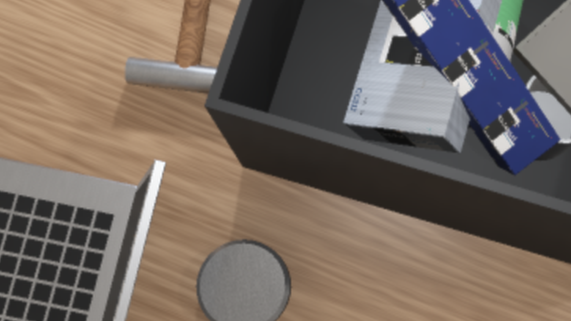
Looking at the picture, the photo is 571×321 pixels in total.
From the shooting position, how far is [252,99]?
624mm

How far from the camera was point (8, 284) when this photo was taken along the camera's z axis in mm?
697

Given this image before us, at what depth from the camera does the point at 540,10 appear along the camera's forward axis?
72.8 centimetres

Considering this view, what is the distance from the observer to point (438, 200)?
572mm

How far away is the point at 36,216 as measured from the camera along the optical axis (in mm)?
709
